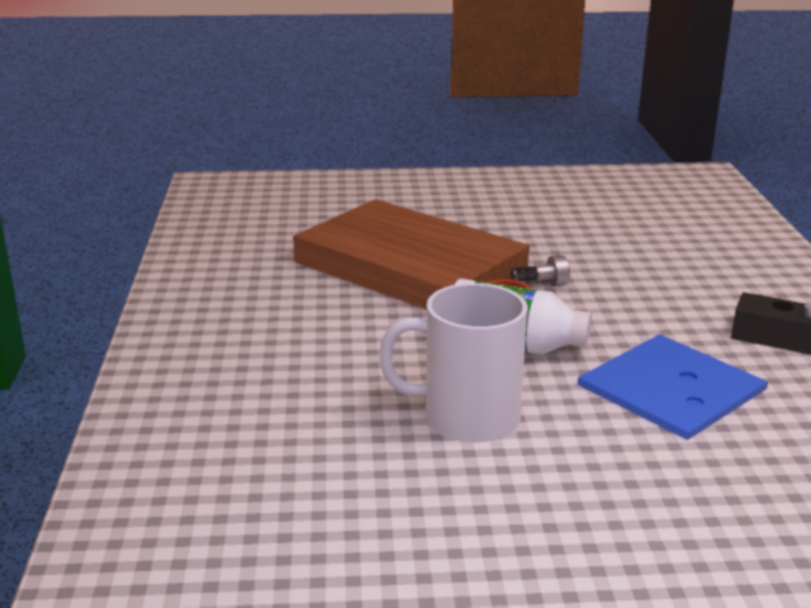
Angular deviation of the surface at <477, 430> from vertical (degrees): 0
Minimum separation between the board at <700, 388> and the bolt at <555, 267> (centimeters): 12.3
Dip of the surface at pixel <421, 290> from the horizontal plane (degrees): 90
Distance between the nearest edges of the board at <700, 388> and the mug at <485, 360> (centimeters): 6.4
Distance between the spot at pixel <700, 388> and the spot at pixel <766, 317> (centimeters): 11.8
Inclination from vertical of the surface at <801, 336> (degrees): 0
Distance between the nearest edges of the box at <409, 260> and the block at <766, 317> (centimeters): 21.3
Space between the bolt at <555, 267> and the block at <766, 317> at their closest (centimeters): 16.2
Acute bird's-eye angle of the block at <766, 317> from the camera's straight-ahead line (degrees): 66
